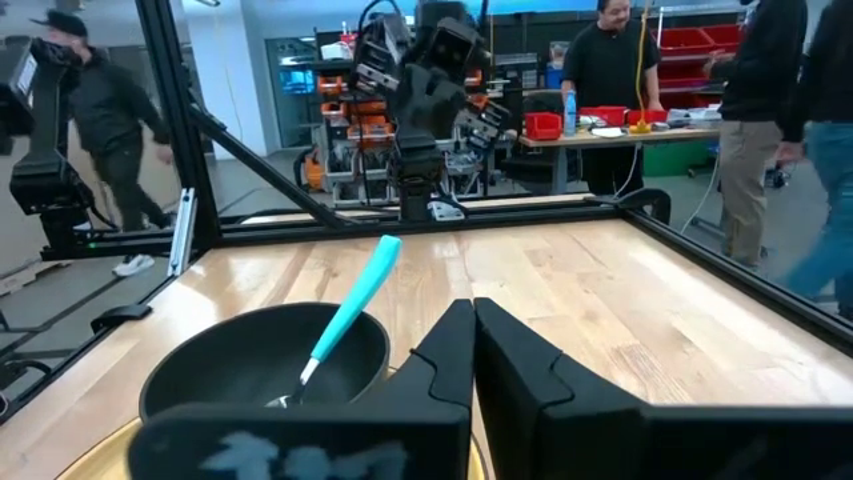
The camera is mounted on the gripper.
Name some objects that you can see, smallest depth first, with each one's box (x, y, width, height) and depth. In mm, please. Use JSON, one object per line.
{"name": "black bowl", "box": [140, 303, 249, 117], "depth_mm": 325}
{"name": "turquoise handled spoon", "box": [267, 236, 134, 172], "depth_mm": 329}
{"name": "red plastic bin", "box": [525, 112, 37, 28], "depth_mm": 2377}
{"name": "blue water bottle", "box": [564, 91, 13, 46], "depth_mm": 2440}
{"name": "red plastic bin", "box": [628, 111, 41, 14], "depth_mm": 2521}
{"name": "red plastic bin", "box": [580, 107, 48, 20], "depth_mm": 2545}
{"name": "red plastic bin", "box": [661, 92, 57, 17], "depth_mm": 3822}
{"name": "red plastic bin", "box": [660, 28, 57, 31], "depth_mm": 4066}
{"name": "red plastic bin", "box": [658, 63, 50, 30], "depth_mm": 4078}
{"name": "green box", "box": [644, 140, 69, 37], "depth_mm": 4111}

